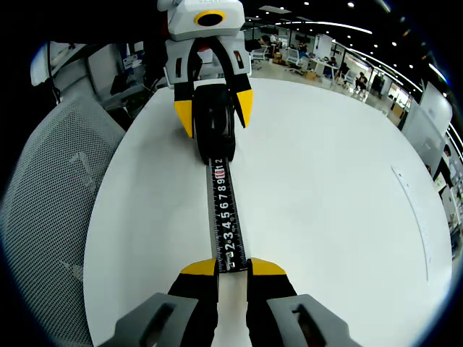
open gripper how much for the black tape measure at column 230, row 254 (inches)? 0.9
